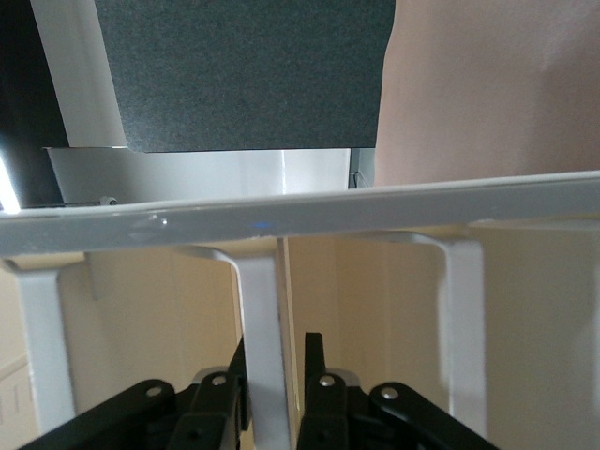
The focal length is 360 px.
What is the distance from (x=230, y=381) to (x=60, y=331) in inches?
2.13

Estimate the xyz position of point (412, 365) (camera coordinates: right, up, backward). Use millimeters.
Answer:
(48, -60, -160)

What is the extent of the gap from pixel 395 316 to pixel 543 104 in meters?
0.151

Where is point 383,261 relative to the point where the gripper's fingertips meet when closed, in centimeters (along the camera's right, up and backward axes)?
(5.5, 4.5, -3.5)

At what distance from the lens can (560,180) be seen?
4.39 inches

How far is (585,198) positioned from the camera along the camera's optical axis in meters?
0.112

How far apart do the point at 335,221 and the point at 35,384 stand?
104 mm

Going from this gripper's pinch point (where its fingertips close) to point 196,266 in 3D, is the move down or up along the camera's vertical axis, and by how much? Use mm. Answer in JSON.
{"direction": "up", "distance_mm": 40}

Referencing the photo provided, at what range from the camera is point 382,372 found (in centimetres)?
20.4

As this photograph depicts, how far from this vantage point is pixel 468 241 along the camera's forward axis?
0.383 ft

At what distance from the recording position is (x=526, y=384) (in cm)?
19.3

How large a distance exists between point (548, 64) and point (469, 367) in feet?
0.600

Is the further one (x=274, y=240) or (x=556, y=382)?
(x=556, y=382)

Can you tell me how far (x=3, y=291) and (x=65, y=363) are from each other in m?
0.085

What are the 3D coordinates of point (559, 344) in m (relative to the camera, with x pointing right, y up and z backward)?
(0.122, -0.055, -0.171)

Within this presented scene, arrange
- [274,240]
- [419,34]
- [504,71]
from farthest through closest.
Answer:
[419,34]
[504,71]
[274,240]

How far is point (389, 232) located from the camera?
0.125 meters

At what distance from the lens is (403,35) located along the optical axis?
0.435m

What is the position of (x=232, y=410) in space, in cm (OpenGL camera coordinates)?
(-2.1, -5.3, -10.7)

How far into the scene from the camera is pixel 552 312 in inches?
6.75

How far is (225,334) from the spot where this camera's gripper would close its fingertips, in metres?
0.094

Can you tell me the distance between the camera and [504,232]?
156 millimetres

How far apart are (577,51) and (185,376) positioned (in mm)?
260

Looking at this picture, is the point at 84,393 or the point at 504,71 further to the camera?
the point at 504,71

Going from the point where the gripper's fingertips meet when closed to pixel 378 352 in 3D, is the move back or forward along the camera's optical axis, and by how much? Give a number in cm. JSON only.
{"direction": "forward", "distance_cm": 5.1}

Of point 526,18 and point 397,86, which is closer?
point 526,18

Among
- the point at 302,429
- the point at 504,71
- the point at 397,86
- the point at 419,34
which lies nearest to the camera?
the point at 302,429
